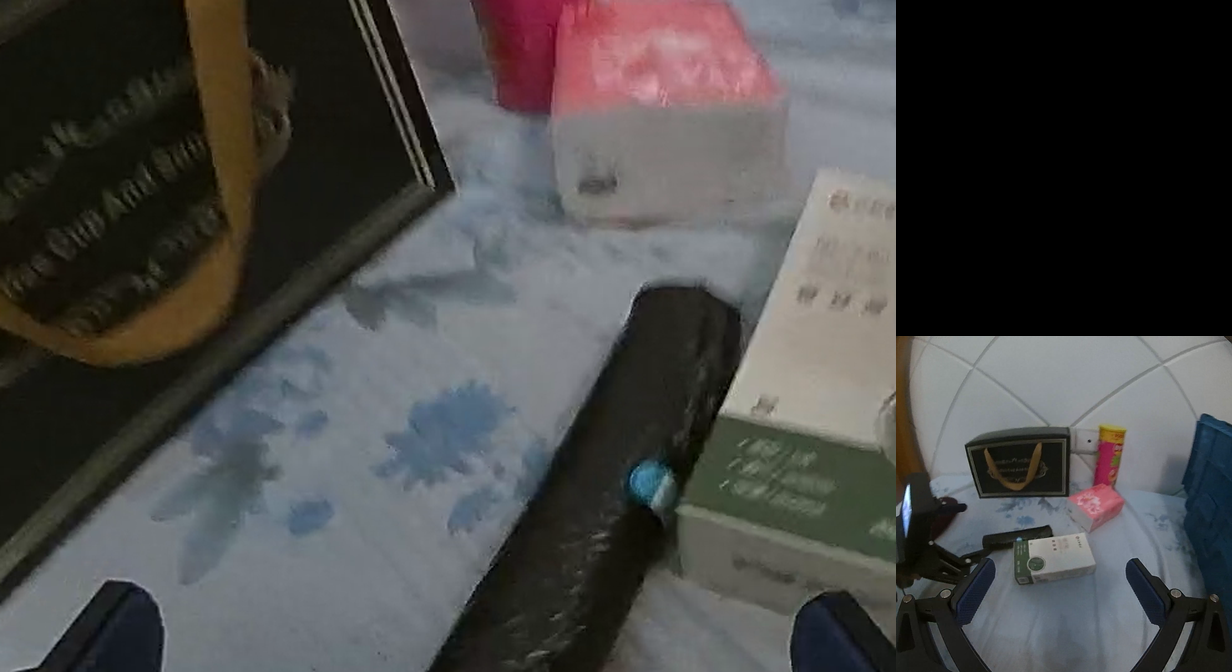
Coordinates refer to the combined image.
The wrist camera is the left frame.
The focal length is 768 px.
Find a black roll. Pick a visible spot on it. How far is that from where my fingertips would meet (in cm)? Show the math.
Where the fingertips would meet: pixel (465, 571), depth ≈ 13.1 cm
Black roll: pixel (570, 539), depth ≈ 17.4 cm
Forward = object depth − fingertip depth = 17.4 − 13.1 = 4.3 cm
Right of the fingertips ≈ 2.4 cm
Down from the fingertips ≈ 0.4 cm
Straight-line distance = √(forward² + right² + down²) = √(4.3² + 2.4² + 0.4²) = 4.9 cm
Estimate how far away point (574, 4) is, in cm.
33.7
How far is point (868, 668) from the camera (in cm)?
8.2
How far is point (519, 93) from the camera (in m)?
0.374
